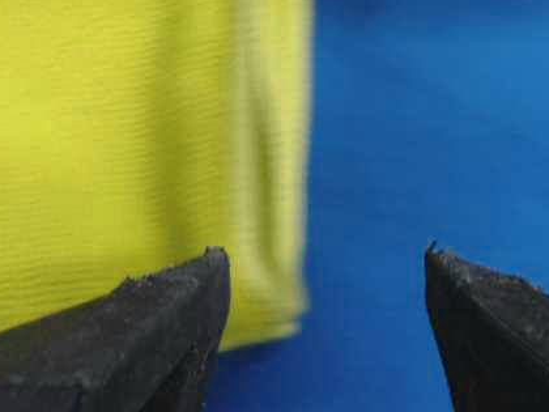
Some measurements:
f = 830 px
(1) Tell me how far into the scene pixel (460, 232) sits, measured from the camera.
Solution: That's 8.4 inches.
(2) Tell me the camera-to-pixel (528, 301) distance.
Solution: About 4.9 inches.
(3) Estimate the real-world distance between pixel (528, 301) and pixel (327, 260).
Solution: 3.7 inches or so.
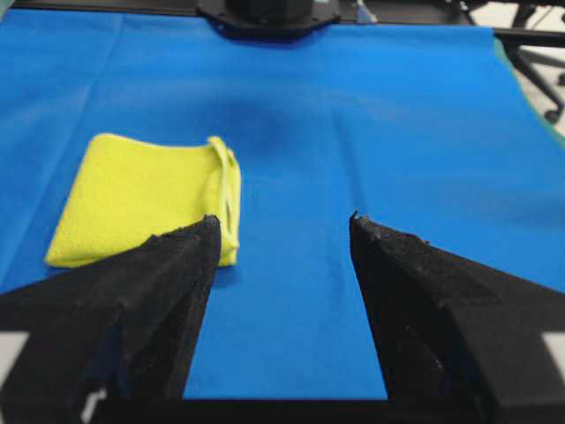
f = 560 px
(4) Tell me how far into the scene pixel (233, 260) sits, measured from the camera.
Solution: That's 17.4 inches.
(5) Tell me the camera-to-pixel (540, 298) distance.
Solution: About 3.7 inches.
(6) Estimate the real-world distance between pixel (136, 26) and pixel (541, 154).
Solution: 20.8 inches or so.
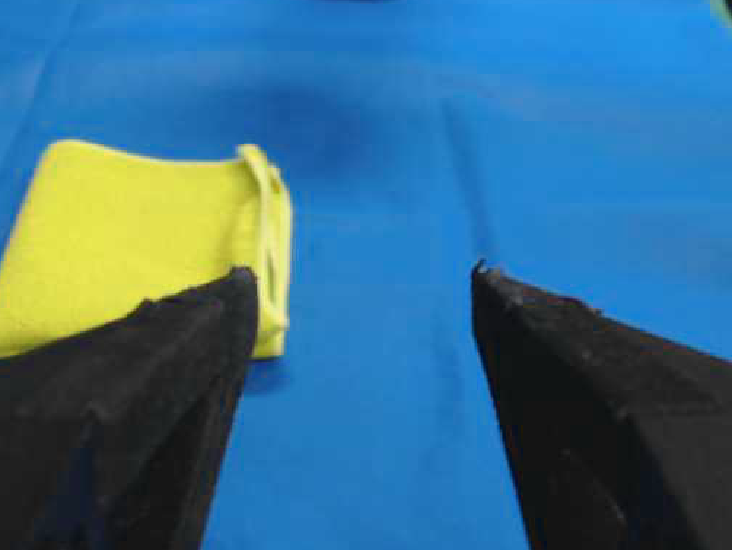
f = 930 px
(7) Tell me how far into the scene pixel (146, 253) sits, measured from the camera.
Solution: That's 18.6 inches.
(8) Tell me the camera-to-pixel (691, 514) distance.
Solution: About 3.5 inches.
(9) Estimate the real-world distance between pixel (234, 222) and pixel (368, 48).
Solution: 9.4 inches or so.
